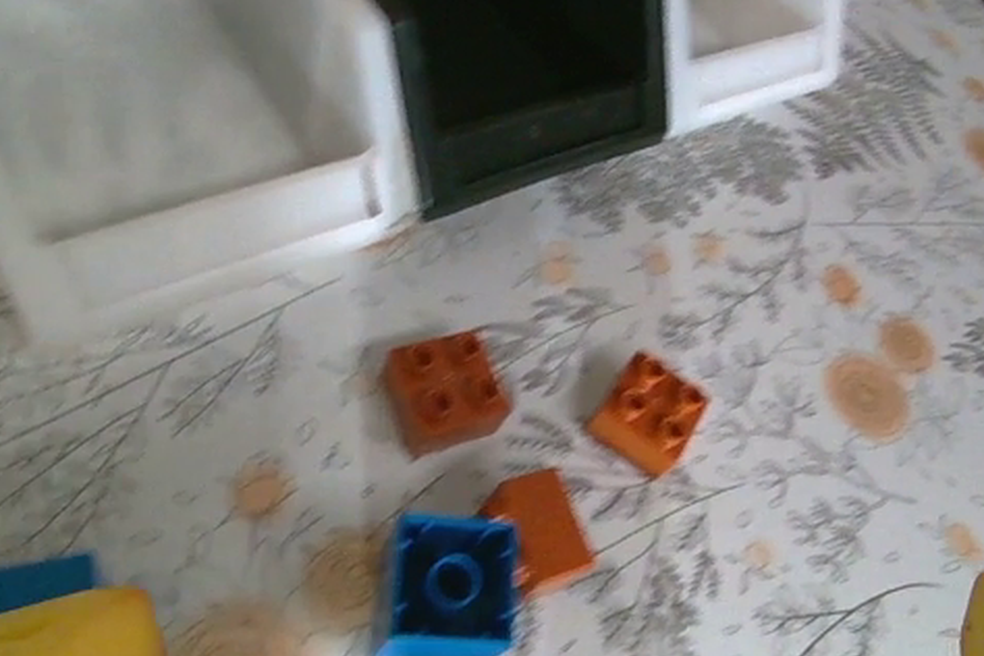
<question>Which of the blue brick at (449, 586) or the loose legos at (646, 414) would come nearer the other if slid leftward in the camera's view?</question>
<answer>the loose legos</answer>
<question>Hauling the loose legos at (646, 414) over to the blue brick at (449, 586), which side of the loose legos at (646, 414) is the trailing side, right or left?</question>
<answer>right</answer>
<question>Scrolling through this picture from its lower end, which of the loose legos at (646, 414) or the blue brick at (449, 586) do you come across first?</question>
<answer>the blue brick</answer>
<question>If the image is covered over from the top downward, is the blue brick at (449, 586) hidden before the loose legos at (646, 414)?</question>
<answer>no</answer>
